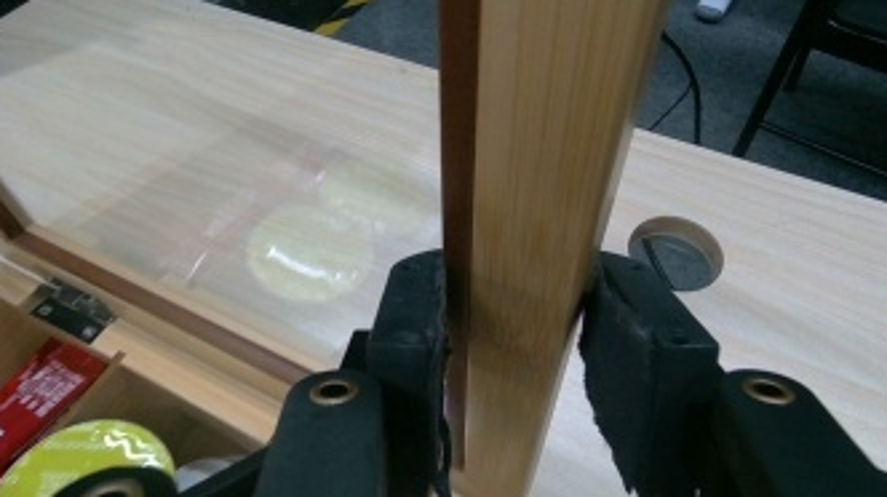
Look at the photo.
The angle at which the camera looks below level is 54°.
